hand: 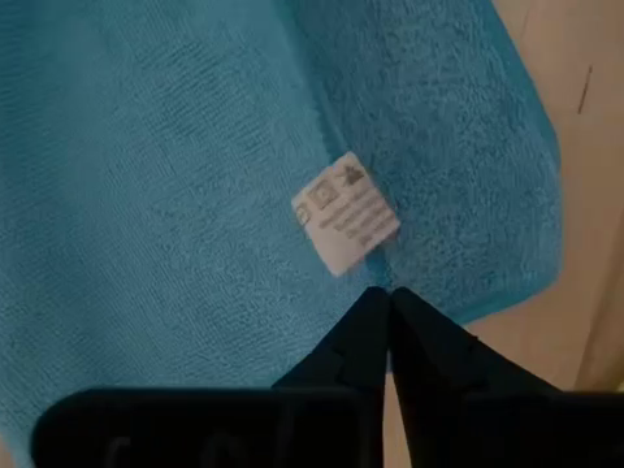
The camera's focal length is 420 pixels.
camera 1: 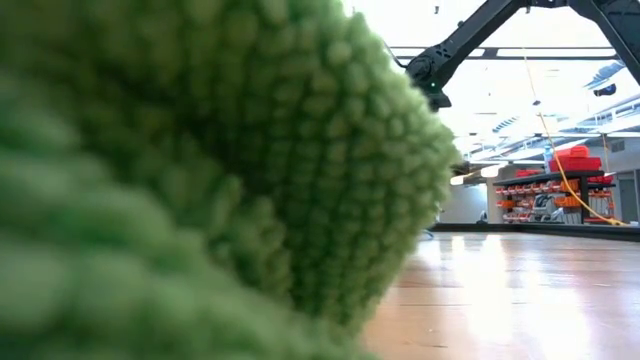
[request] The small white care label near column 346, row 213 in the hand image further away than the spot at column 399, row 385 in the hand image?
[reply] yes
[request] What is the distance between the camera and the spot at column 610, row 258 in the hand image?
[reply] It's about 12.5 cm away.
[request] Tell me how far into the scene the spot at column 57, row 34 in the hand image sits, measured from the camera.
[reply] It's 15.0 cm away.
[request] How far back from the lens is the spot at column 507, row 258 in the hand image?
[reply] About 13.0 cm from the camera.
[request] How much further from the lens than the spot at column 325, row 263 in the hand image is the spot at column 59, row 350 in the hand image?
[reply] 3.4 cm farther.
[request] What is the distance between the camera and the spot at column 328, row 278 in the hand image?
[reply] Roughly 14.1 cm.
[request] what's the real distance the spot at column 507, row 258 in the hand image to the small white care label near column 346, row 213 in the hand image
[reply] The distance is about 5.4 cm.
